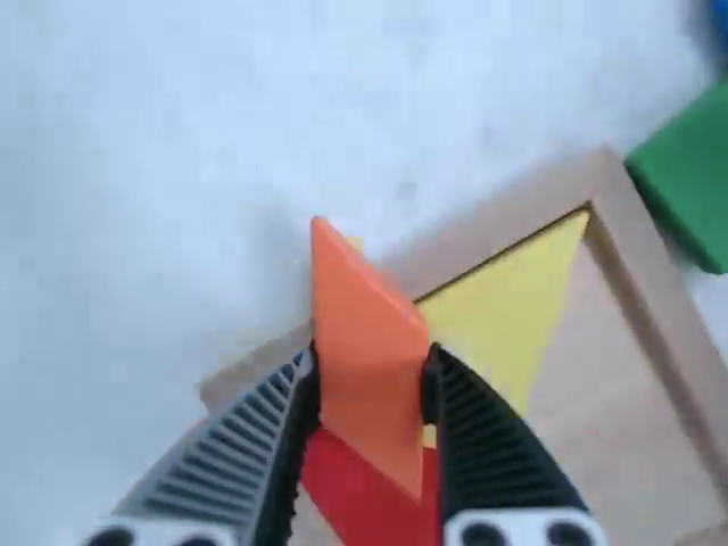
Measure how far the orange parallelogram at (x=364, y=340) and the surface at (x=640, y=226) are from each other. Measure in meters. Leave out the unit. 0.066
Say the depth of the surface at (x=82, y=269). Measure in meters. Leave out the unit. 0.126
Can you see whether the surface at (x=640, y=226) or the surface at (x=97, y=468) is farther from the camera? surface at (x=97, y=468)
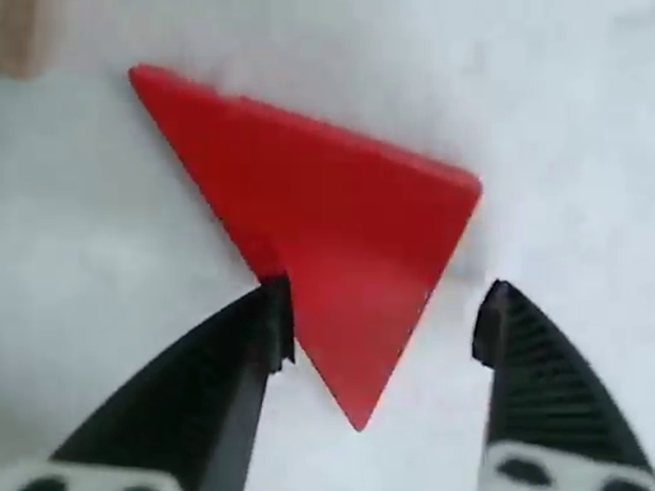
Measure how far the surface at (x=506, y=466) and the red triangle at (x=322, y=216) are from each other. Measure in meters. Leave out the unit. 0.063
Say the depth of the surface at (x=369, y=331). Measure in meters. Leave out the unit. 0.139
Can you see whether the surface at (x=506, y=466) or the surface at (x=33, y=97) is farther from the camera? surface at (x=33, y=97)
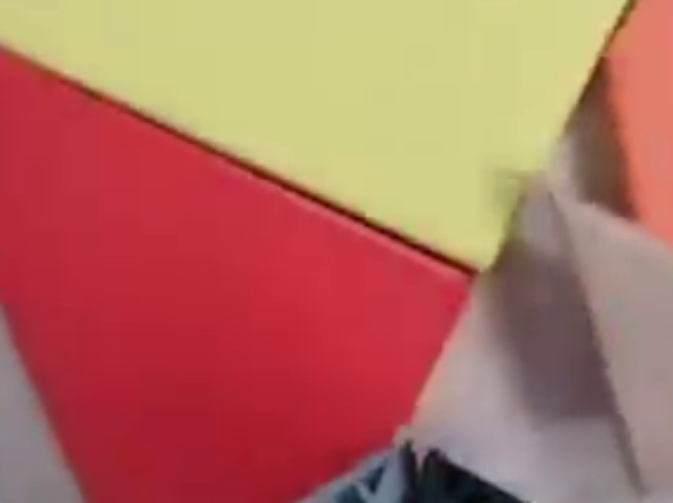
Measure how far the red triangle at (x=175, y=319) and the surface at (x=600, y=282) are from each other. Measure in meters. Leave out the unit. 0.045
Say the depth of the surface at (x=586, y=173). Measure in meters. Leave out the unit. 0.113
